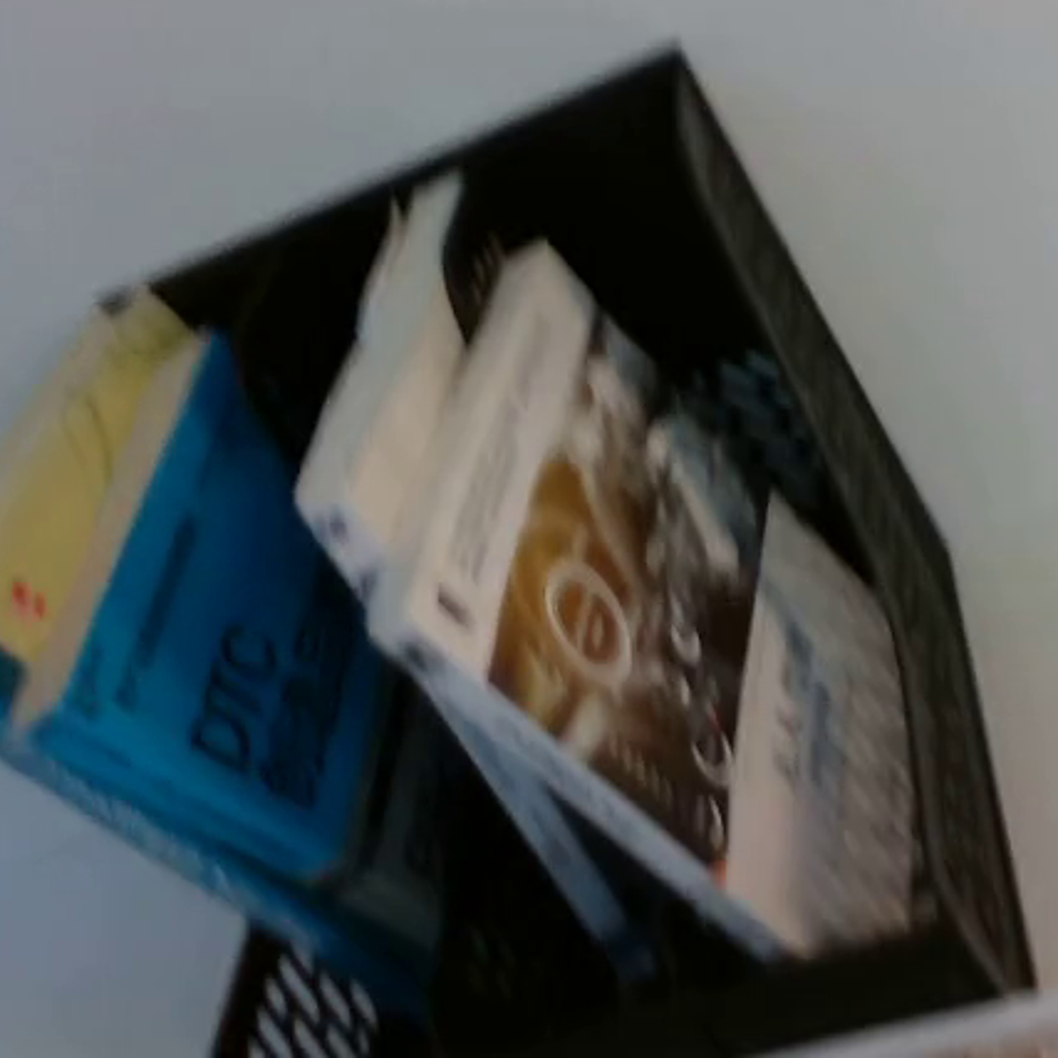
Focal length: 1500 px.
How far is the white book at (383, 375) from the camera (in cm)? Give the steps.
Real span ≈ 3.1 cm
Edge pixels: (344, 362), (447, 398)
Span in the image = √((447 − 344)² + (398 − 362)²) = 109 px
Distance from the camera = focal length × real span / span in the image = 1500 × 3.1 / 109 = 42.7 cm
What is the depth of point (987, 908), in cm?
47.2
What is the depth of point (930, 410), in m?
0.615
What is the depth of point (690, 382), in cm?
57.8
